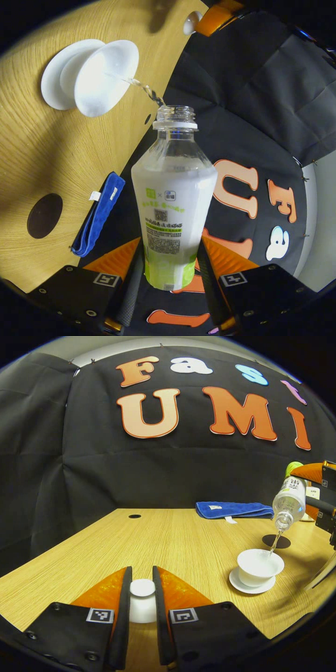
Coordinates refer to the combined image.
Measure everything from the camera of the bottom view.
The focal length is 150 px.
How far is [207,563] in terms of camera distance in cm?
29.7

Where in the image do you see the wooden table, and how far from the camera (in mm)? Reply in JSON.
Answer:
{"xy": [168, 541], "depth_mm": 413}

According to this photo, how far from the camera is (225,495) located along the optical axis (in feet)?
2.29

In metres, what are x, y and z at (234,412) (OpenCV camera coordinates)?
(0.351, -0.494, 0.546)

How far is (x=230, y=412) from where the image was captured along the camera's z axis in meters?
0.55

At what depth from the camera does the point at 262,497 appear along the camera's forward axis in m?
0.66

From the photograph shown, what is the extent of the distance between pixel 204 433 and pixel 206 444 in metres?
0.06

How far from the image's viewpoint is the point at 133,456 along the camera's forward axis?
660mm

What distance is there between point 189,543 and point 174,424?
1.910 ft

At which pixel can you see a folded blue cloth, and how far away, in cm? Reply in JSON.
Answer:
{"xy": [233, 509], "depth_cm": 61.5}

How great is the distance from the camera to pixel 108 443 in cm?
63.3

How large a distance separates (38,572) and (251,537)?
573mm

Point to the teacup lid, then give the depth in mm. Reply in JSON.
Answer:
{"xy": [142, 602], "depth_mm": 84}

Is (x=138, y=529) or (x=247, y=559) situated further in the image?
(x=138, y=529)

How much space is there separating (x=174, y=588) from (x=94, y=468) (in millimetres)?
715

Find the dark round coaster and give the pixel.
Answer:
(283, 542)

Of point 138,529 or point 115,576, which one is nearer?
point 115,576

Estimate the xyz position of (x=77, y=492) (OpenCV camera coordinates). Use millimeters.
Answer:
(-454, -72, 651)

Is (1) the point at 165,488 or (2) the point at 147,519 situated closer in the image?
(2) the point at 147,519

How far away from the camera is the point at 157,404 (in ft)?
1.88

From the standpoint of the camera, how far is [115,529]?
19.22 inches
